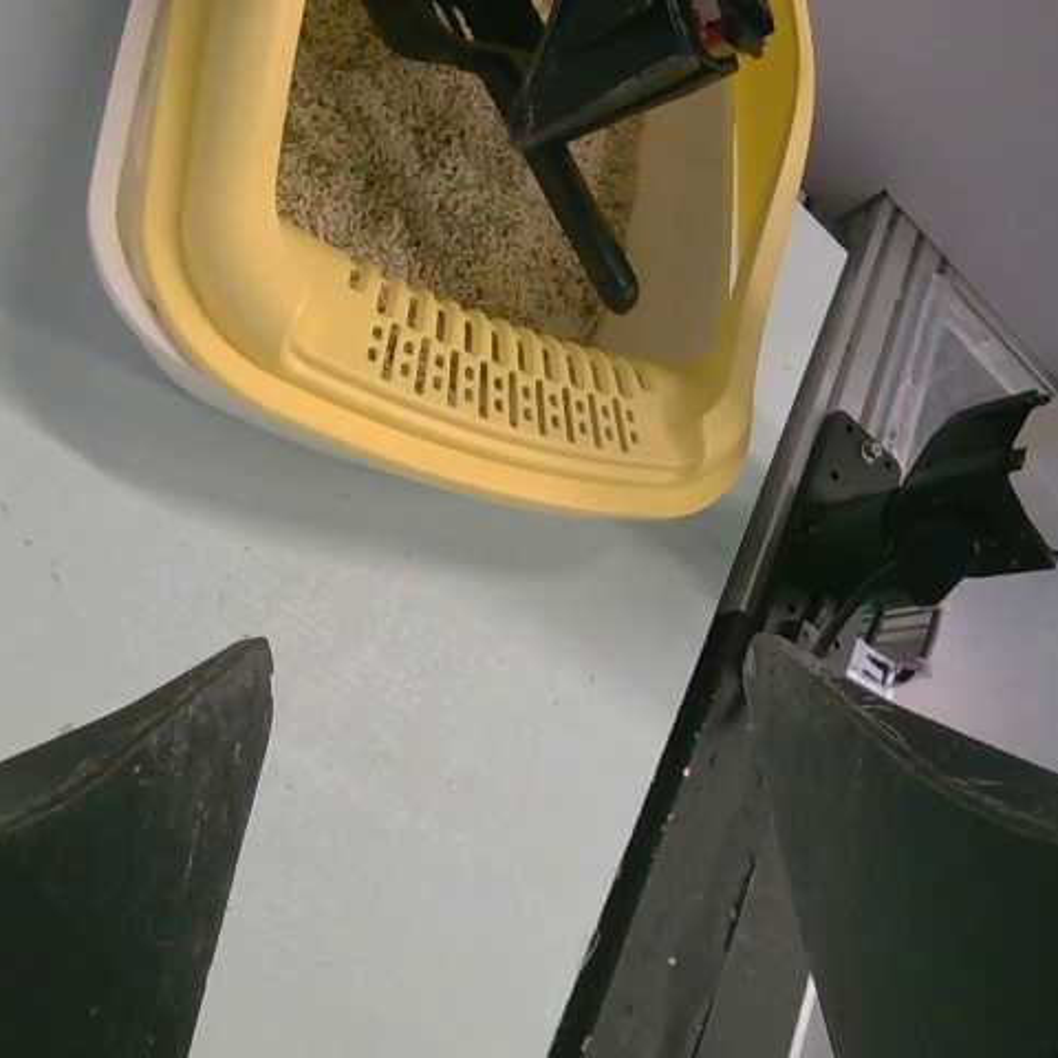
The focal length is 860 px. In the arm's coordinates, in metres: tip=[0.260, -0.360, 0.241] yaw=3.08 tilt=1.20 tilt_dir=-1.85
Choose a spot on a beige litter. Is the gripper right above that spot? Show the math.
Beige litter: at (404, 175)
Going straight down, the gripper lands at: (235, 712)
Error right in the picture ≈ 0.052 m
Error up in the picture ≈ 0.249 m
Picture right, in the arm's axes = (cos(yaw), sin(yaw)) = (cos(3.08), sin(3.08)) = (-0.998, 0.062)
Picture up, in the arm's axes = (-sin(yaw), cos(yaw)) = (-0.062, -0.998)
Move = error right × picture right + error up × picture up = 0.052 × (-0.998, 0.062) + 0.249 × (-0.062, -0.998) = (-0.067, -0.245) m
New position = tip + move = (0.260, -0.360) + (-0.067, -0.245) = (0.193, -0.605) m
Length of the move = √((-0.067)² + (-0.245)²) = 0.254 m
Lined up (within 0.02 m)? 0.254 ≥ 0.02, so no
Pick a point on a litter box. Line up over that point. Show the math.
Litter box: at (276, 329)
Going straight down, the gripper lands at: (235, 712)
Error right in the picture ≈ -0.016 m, after correcting for the viewing angle (in raw pixels, the point is right of the landing spot)
Error up in the picture ≈ 0.117 m
Picture right, in the arm's axes = (cos(yaw), sin(yaw)) = (cos(3.08), sin(3.08)) = (-0.998, 0.062)
Picture up, in the arm's axes = (-sin(yaw), cos(yaw)) = (-0.062, -0.998)
Move = error right × picture right + error up × picture up = -0.016 × (-0.998, 0.062) + 0.117 × (-0.062, -0.998) = (0.009, -0.118) m
New position = tip + move = (0.260, -0.360) + (0.009, -0.118) = (0.269, -0.478) m
Length of the move = √(0.009² + (-0.118)²) = 0.118 m
Already lined up (within 0.02 m)? 0.118 ≥ 0.02, so no
